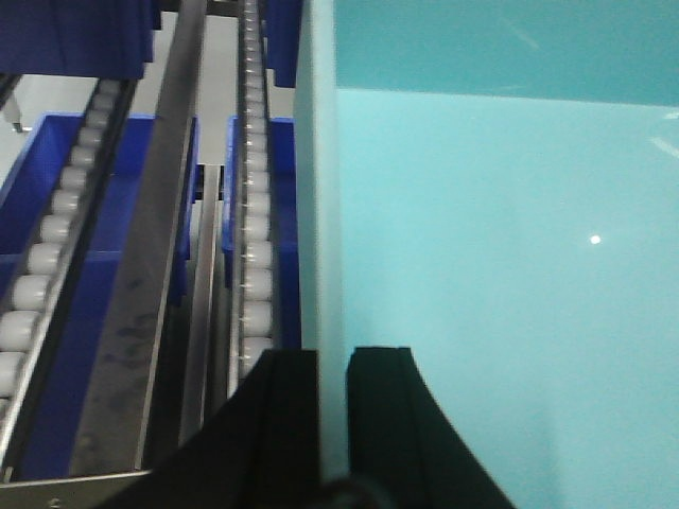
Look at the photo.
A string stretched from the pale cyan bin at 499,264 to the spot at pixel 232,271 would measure 0.252 m.
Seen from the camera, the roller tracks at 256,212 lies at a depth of 0.473 m.
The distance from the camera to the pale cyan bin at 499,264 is 0.211 m.
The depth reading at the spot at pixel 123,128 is 0.602 m.
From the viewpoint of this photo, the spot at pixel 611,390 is 0.203 m away.
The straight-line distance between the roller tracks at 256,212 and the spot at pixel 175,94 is 0.247 m.
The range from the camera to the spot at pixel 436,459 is 0.075 m.
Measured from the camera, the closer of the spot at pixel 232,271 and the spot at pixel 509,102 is the spot at pixel 509,102.
